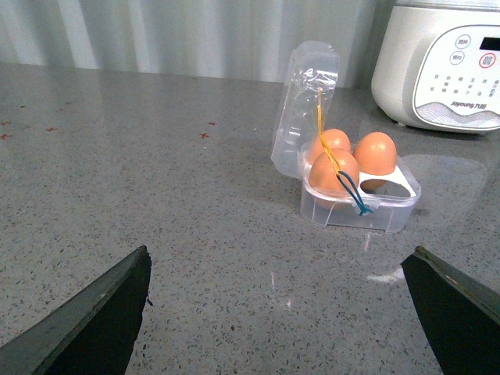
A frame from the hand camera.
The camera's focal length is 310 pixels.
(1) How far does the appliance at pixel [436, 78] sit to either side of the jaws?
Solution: Right 246 millimetres
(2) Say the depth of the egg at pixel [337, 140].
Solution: 289 millimetres
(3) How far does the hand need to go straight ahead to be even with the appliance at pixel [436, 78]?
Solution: 363 millimetres
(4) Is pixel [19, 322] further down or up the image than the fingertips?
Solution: Down
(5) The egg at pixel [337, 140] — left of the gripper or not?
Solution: Nope
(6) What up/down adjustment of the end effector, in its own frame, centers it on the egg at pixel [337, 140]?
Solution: Down 33 millimetres
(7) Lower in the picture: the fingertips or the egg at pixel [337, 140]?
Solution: The fingertips
